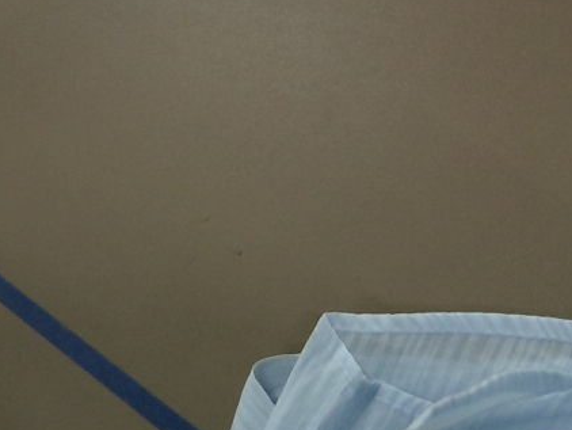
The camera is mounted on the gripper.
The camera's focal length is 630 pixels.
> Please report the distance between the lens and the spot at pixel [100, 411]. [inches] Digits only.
10.5
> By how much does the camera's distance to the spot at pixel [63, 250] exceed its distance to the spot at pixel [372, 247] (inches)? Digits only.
1.6
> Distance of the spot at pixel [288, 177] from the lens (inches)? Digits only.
10.2
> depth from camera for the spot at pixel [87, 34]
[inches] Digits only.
11.8
